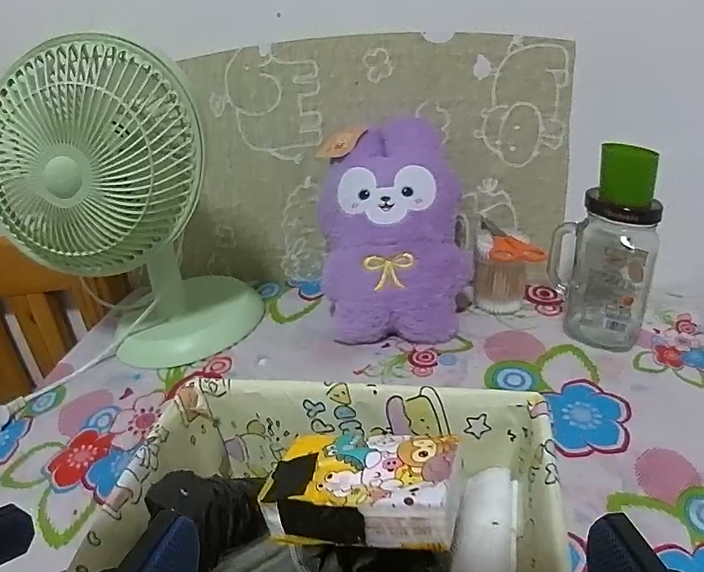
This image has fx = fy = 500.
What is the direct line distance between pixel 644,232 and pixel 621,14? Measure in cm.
Roughly 24.7 centimetres in a straight line.
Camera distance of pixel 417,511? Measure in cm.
Maybe 15.4 centimetres.
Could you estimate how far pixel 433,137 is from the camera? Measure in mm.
It's roughly 492 millimetres from the lens.
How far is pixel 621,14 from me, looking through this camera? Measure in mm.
Pixel 621,14 sits about 413 millimetres away.
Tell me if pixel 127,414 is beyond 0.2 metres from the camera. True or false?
True
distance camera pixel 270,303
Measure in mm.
563 millimetres, roughly.
